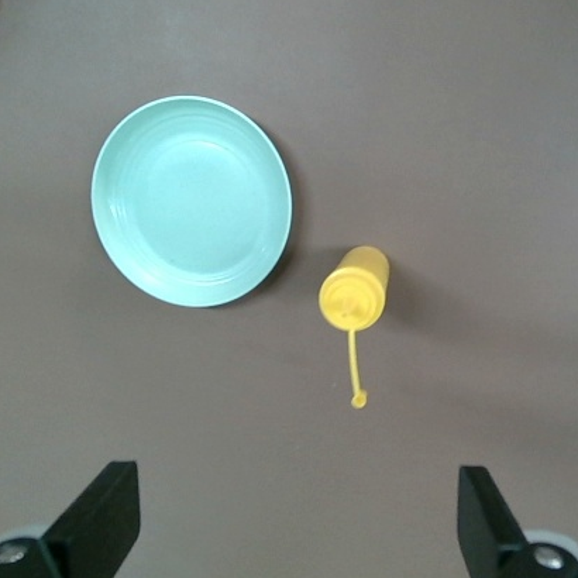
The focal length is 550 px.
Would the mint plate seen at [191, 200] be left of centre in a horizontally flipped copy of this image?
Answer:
No.
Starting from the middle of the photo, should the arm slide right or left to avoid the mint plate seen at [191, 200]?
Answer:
Right.
